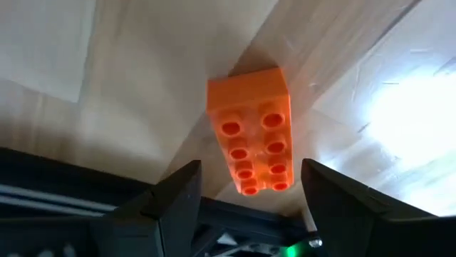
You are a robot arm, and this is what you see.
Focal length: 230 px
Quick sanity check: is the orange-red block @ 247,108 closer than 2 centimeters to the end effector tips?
nope
